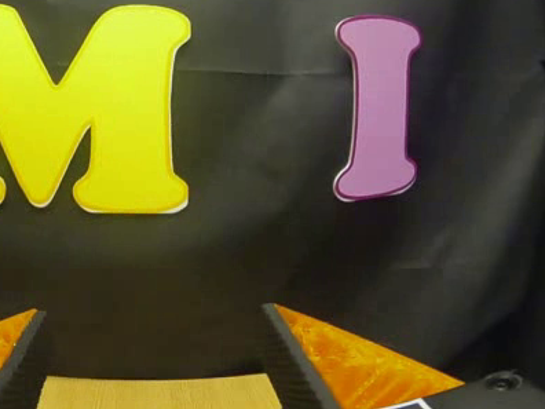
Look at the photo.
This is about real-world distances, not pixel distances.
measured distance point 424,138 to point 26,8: 630 millimetres.
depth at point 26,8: 442 millimetres.
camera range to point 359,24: 610 millimetres.
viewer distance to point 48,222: 509 millimetres.
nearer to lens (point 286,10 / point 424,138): Point 286,10.
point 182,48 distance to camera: 524 millimetres.
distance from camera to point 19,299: 527 millimetres.
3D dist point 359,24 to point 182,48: 280 millimetres.
